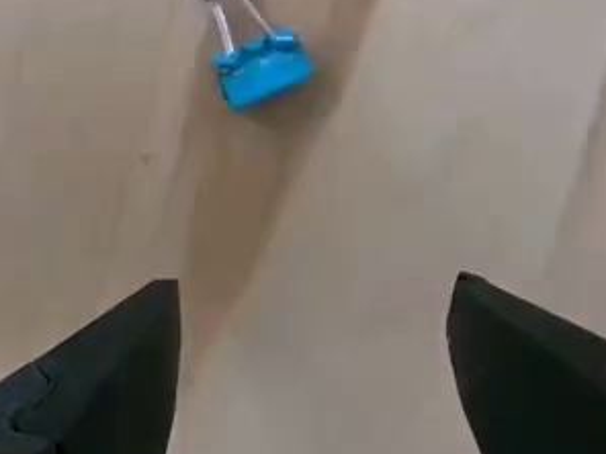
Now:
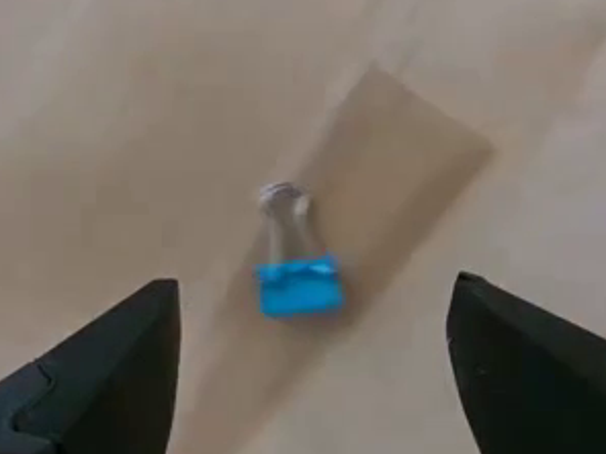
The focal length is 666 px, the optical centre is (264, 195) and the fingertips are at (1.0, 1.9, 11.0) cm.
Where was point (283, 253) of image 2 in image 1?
[235, 37]
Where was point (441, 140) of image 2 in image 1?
out of view
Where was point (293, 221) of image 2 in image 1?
out of view
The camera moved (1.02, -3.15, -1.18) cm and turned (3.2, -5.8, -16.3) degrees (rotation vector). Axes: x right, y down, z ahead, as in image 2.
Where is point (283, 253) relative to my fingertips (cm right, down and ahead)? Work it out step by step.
In image 1: (235, 37)
Lens distortion: small
With the camera's turn undone = (235, 37) rotated by (-3.2, 5.8, 16.3) degrees = (342, 83)
Parallax in y = 83 - 253 = -170 px
Pixels from centre = 83 - 195 = -112 px
Depth = (focal length * move down - pixels from centre * move ahead) / parallax = (666 * (-3.15) - (-112) * (-1.18)) / (-170) = (-2097.9 - 132.16) / (-170) = -2230.06 / (-170) = 13.1 cm
Right of the camera = (x - centre x) * depth / focal length = (283 - 264) * 13.1 / 666 = 0.4 cm
Down from the camera = (y - centre y) * depth / focal length = (253 - 195) * 13.1 / 666 = 1.1 cm
Offset = (right, down, depth) - fingertips = (0.4, 1.1, 13.1) - (1.0, 1.9, 11.0) = (-0.6, -0.8, 2.1) cm
Between the fingers? no
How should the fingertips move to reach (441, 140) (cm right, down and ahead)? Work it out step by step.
In image 1: out of view, so can't triangulate
Depth ~ 13.1 cm
Right of the camera = (x - centre x) * depth / focal length = (441 - 264) * 13.1 / 666 = 3.5 cm
Down from the camera = (y - centre y) * depth / focal length = (140 - 195) * 13.1 / 666 = -1.1 cm
Offset = (right, down, depth) - fingertips = (3.5, -1.1, 13.1) - (1.0, 1.9, 11.0) = (2.5, -3.0, 2.1) cm
Between the fingers? no
